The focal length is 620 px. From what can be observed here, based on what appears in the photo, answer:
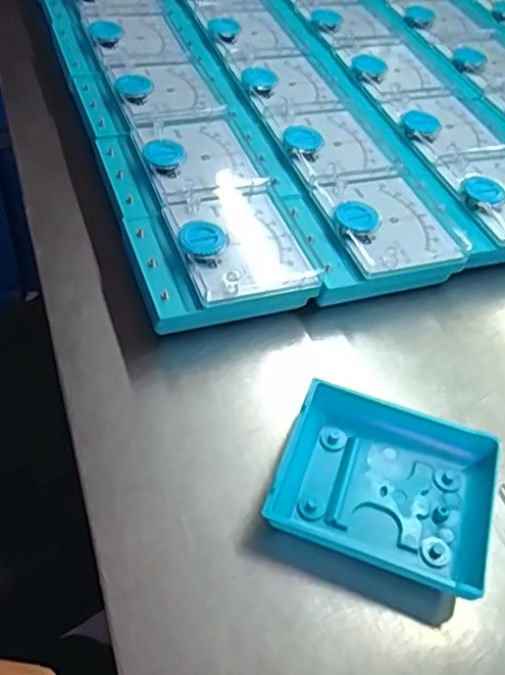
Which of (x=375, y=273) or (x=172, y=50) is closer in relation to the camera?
(x=375, y=273)

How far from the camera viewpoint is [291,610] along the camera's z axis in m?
0.31

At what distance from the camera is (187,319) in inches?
15.34

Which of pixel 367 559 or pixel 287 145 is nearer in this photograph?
pixel 367 559

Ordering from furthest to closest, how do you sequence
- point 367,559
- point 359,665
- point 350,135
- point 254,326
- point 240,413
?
point 350,135
point 254,326
point 240,413
point 367,559
point 359,665

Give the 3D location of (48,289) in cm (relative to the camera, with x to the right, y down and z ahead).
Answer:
(-14.1, -3.3, 42.1)

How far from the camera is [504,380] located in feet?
1.39

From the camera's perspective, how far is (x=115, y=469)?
1.144 ft

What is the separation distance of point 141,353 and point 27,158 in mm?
251

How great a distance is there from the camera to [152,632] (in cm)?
29.9

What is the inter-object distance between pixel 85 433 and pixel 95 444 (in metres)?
0.01

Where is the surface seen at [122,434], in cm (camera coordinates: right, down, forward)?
(-7.7, 5.7, 36.5)

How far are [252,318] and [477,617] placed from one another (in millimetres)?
217

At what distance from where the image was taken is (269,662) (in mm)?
296

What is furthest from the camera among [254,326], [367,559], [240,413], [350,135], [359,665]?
[350,135]

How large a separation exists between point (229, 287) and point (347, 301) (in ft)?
0.32

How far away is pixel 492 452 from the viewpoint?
1.185 ft

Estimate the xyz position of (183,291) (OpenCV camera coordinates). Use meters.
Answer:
(-0.045, -0.030, 0.396)

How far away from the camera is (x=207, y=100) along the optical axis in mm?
530

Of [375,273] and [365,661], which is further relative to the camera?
[375,273]

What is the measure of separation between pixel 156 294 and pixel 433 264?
7.63 inches

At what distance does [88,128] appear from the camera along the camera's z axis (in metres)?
0.51

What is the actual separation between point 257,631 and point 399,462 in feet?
0.42
